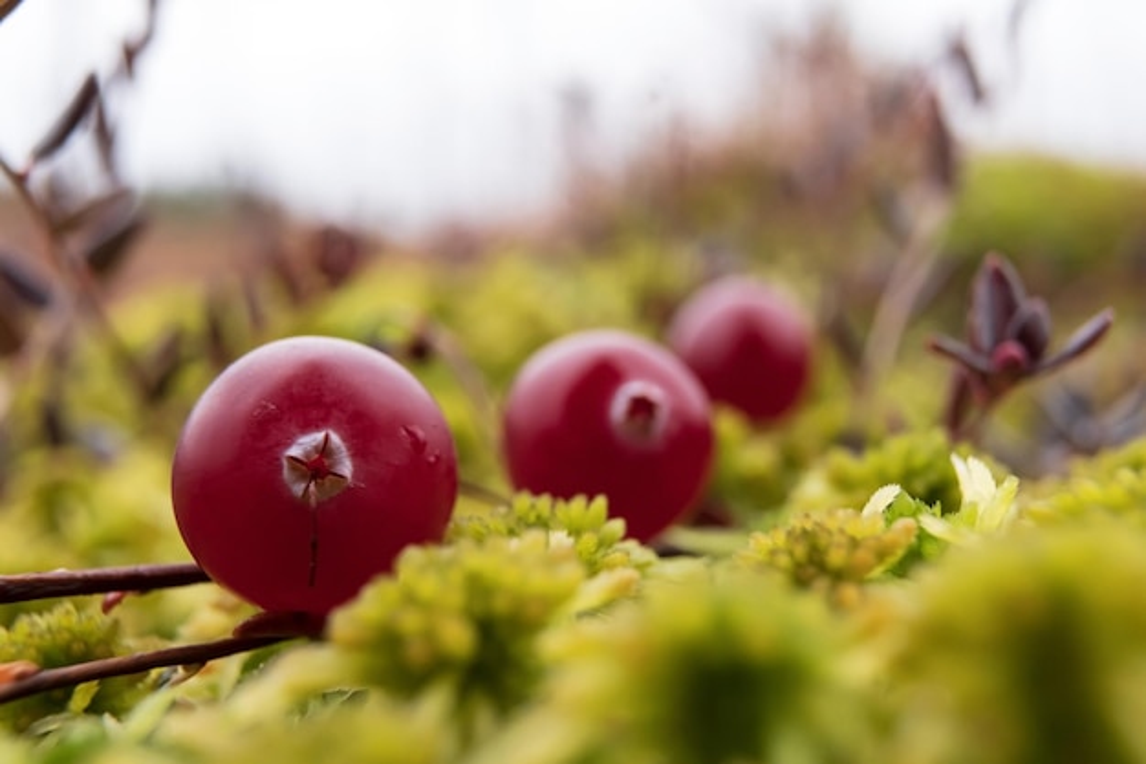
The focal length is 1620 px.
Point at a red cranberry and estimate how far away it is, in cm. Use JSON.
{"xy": [312, 473], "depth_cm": 7.9}
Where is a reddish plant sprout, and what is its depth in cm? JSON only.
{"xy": [1004, 343], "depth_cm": 10.3}
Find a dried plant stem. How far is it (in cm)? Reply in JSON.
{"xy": [901, 295], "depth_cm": 15.1}
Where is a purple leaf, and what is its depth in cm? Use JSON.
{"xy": [994, 301], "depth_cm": 10.4}
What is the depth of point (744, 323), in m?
0.14
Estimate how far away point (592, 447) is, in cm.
9.8
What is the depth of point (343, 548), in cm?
8.1
